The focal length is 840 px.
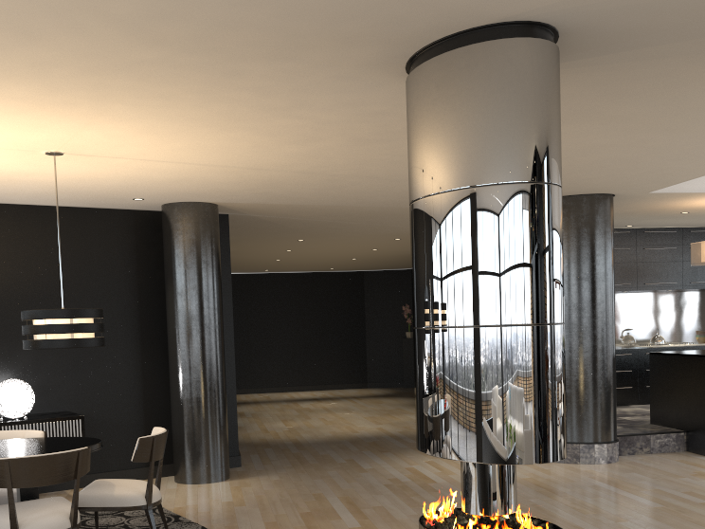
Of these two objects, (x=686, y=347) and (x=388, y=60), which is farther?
(x=686, y=347)

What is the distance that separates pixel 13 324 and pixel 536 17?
601 centimetres

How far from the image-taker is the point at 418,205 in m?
3.93

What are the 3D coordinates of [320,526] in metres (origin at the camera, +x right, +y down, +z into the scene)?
(-0.24, 1.96, 6.10)

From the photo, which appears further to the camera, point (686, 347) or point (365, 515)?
point (686, 347)

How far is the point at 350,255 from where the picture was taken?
49.5 ft

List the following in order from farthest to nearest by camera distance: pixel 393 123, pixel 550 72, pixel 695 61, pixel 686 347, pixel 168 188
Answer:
pixel 686 347 → pixel 168 188 → pixel 393 123 → pixel 695 61 → pixel 550 72

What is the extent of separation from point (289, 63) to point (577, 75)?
148 centimetres

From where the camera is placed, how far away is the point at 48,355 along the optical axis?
7983mm

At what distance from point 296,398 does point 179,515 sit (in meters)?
10.6

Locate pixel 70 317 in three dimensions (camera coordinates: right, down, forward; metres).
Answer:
(-1.85, 0.35, 5.52)

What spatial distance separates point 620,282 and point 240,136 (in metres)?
7.81

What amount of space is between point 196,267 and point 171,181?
130 cm

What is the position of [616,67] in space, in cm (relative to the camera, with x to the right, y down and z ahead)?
(131, -96, 429)

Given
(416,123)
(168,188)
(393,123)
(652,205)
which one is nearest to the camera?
(416,123)

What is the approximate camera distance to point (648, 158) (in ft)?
22.1

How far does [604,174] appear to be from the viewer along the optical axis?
7430 mm

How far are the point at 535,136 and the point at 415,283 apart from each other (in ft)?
2.86

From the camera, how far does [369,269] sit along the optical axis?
19.2m

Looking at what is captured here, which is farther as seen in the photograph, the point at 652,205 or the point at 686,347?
the point at 686,347

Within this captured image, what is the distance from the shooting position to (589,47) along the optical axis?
13.0 feet

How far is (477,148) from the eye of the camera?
3621mm

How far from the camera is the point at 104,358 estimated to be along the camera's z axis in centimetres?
826
